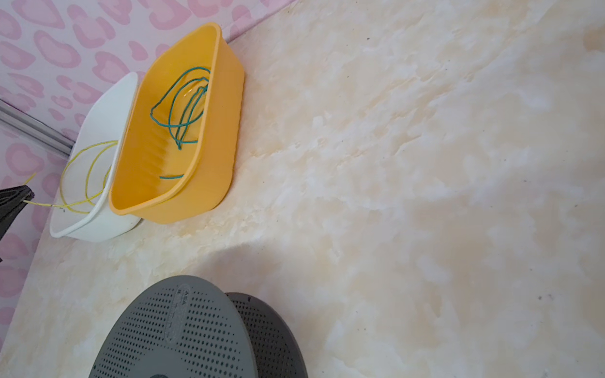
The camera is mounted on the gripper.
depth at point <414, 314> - 0.224 m
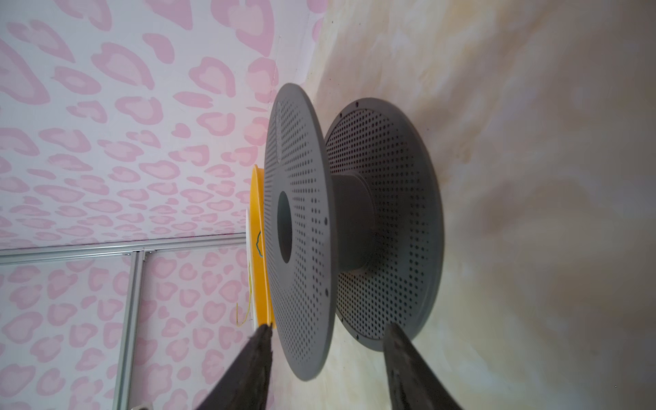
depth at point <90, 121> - 0.369 m
